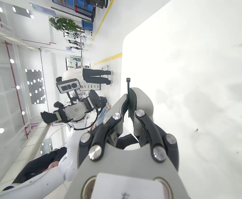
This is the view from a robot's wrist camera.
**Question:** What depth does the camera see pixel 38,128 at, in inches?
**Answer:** The camera is 182.1 in from pixel 38,128.

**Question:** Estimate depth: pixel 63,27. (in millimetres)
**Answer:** I'd say 4038 mm.

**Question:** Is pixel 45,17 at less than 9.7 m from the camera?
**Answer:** Yes.

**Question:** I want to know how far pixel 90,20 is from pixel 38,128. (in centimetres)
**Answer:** About 629.1 cm, straight-line.

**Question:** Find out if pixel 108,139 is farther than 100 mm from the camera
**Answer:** No.

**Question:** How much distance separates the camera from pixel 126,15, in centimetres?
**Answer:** The depth is 173.2 cm.

